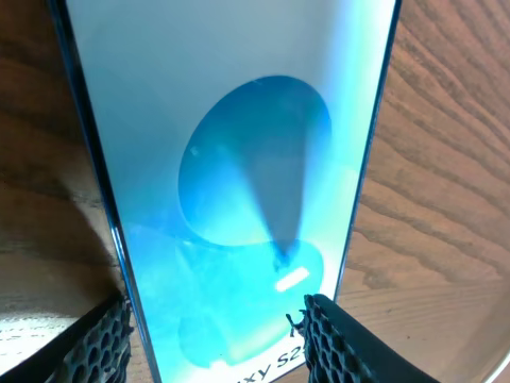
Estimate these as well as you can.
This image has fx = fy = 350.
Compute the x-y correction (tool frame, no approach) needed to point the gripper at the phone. 0.4 centimetres right, 6.1 centimetres up
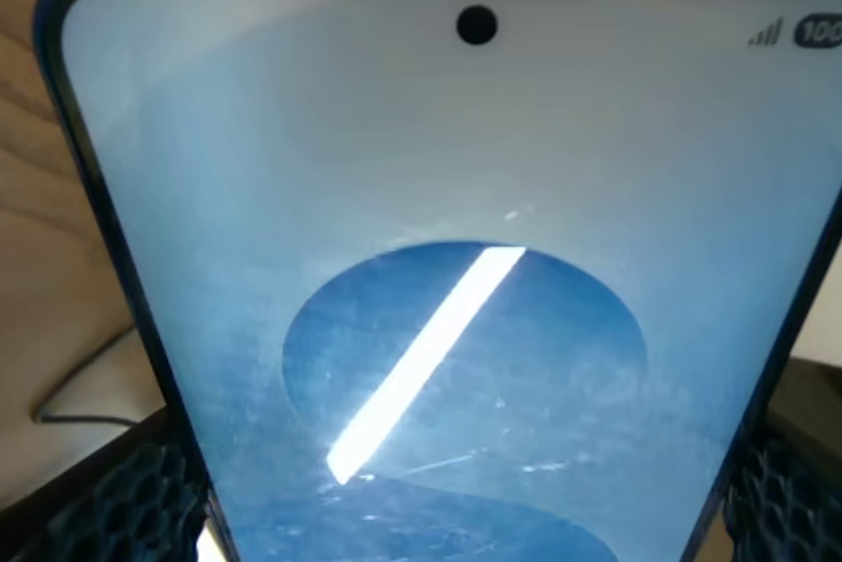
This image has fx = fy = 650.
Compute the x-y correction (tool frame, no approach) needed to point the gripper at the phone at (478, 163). 0.4 centimetres right, 5.0 centimetres up
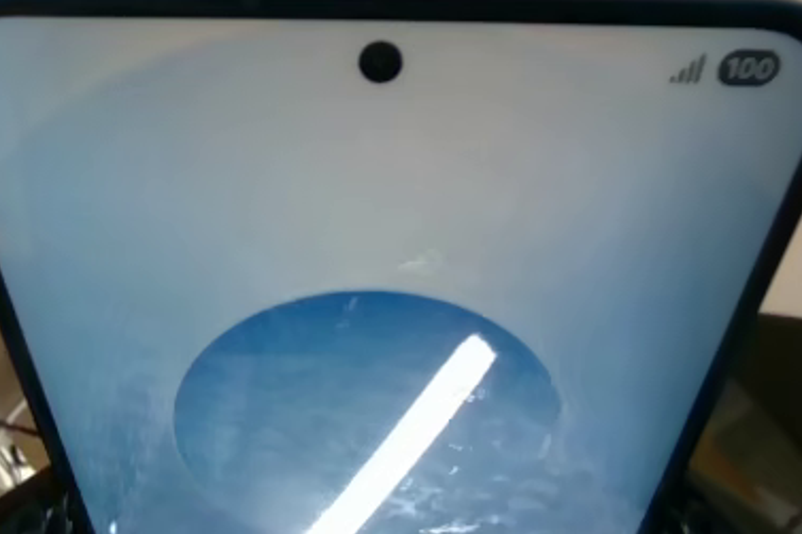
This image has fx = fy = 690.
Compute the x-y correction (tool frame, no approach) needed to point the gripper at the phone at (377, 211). 0.3 centimetres right, 4.9 centimetres up
